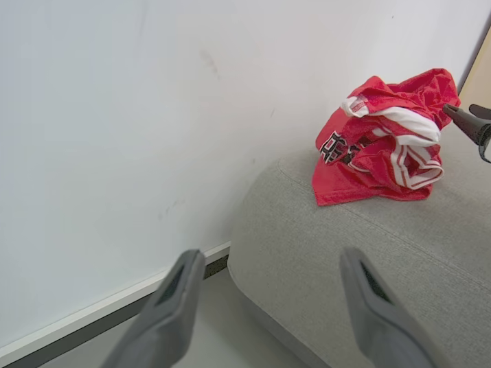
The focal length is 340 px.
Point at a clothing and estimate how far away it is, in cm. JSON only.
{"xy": [384, 149], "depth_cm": 39.7}
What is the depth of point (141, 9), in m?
0.374
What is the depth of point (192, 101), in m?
0.490
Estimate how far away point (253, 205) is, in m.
0.514
